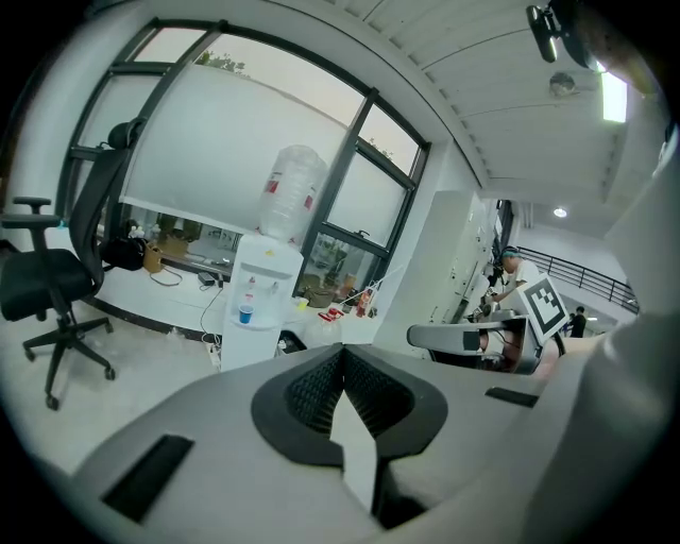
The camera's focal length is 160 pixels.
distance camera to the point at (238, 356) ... 753mm.
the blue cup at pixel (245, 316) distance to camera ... 689mm.
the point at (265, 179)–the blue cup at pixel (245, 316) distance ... 1022mm.
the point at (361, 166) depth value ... 1383mm.
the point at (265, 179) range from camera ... 1084mm.
